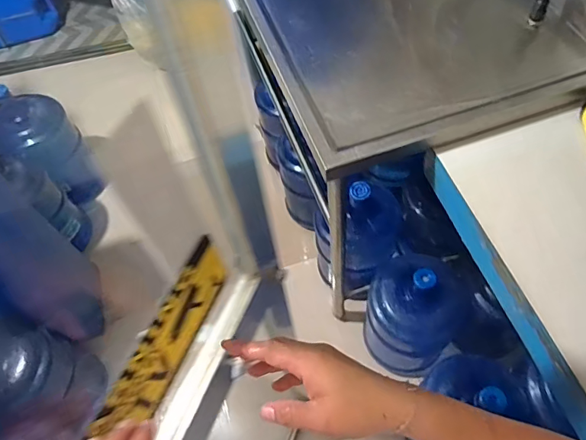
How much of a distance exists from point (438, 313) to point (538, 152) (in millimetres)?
525

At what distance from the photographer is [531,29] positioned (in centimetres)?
89.0

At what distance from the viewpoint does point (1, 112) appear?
156.7 centimetres

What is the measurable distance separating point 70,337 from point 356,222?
32.83 inches

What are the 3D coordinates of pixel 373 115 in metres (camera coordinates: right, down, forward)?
(0.150, -0.191, 0.832)

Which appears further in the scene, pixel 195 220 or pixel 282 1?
pixel 282 1

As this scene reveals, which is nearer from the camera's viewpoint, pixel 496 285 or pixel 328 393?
pixel 328 393

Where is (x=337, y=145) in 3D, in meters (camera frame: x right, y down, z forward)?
(0.079, -0.129, 0.794)

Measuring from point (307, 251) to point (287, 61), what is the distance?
3.667ft

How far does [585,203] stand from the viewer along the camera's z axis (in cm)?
75.7

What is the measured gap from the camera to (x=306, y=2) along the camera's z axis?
101.2cm

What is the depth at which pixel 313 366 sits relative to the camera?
373 mm

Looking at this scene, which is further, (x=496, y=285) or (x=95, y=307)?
(x=95, y=307)

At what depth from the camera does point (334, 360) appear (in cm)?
38.1

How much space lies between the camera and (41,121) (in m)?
1.665

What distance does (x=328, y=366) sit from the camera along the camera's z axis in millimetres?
372

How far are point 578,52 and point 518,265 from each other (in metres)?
0.505

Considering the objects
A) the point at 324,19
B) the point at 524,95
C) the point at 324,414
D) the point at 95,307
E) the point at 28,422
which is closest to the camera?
the point at 324,414

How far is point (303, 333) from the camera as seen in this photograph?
1528 mm

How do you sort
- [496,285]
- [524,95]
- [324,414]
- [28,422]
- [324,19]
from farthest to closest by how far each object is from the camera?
[28,422], [324,19], [524,95], [496,285], [324,414]

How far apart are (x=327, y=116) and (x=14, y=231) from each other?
2.831ft

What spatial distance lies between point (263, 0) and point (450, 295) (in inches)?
33.43

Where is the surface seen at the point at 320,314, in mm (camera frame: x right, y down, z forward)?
(100, 328, 1576)
